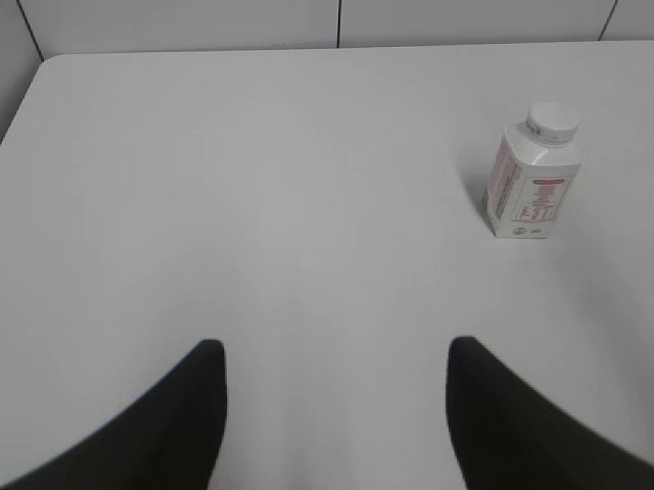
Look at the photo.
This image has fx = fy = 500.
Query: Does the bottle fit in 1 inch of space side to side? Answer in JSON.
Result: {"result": false}
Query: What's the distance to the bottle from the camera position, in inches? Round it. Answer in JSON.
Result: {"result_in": 16}
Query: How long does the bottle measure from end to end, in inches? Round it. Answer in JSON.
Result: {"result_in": 5}
